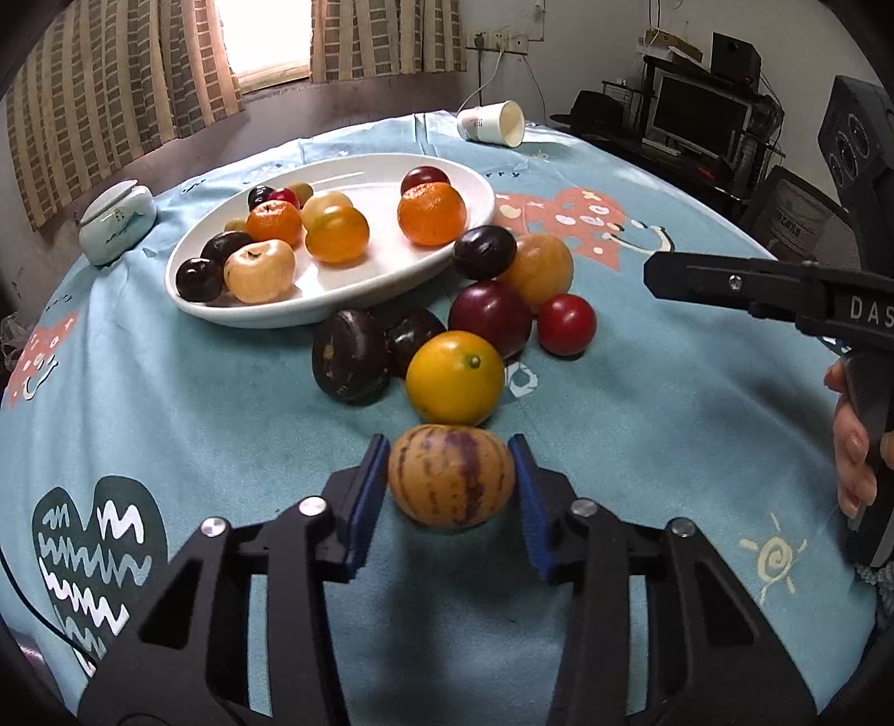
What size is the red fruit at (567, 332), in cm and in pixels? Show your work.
True span ≈ 3.1 cm
Endpoints: (567, 293), (567, 358)
Span in the image = 358 − 293 = 65 px
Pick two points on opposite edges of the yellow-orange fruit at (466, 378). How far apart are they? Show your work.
True span ≈ 3.7 cm
Endpoints: (406, 375), (504, 380)
Span in the image = √((504 − 406)² + (380 − 375)²) = 98 px
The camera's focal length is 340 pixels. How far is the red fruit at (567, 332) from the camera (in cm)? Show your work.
Distance from the camera = focal length × true span / span in the image = 340 × 3.1 / 65 = 16.2 cm
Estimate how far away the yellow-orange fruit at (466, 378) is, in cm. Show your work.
Distance from the camera = focal length × true span / span in the image = 340 × 3.7 / 98 = 12.8 cm
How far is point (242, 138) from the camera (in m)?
0.747
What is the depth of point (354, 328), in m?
0.136
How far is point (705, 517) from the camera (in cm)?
10.4
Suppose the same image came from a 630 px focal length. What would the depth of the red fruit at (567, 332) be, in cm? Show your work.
Distance from the camera = focal length × true span / span in the image = 630 × 3.1 / 65 = 30.0 cm
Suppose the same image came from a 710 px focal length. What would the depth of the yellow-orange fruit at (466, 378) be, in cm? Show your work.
Distance from the camera = focal length × true span / span in the image = 710 × 3.7 / 98 = 26.8 cm
